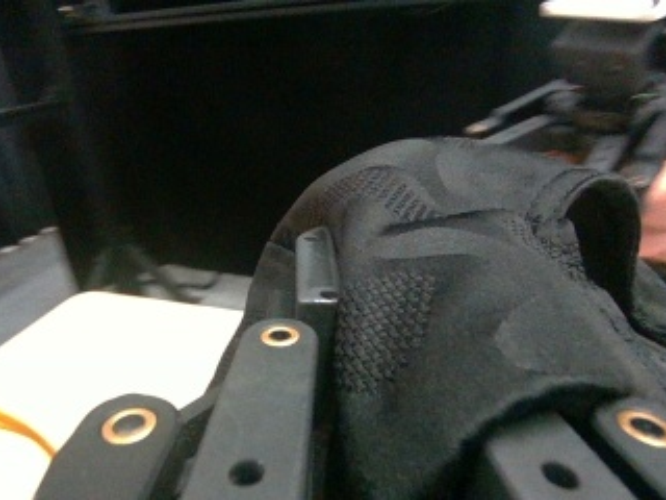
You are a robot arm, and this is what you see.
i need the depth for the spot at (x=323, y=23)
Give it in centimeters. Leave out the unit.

120.9

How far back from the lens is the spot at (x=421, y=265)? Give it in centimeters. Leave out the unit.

8.0

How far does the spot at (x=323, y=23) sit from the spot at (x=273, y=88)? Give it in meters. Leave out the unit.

0.229

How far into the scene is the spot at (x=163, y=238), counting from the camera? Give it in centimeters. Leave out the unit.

167.8

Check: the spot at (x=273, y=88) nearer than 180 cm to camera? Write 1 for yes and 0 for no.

1

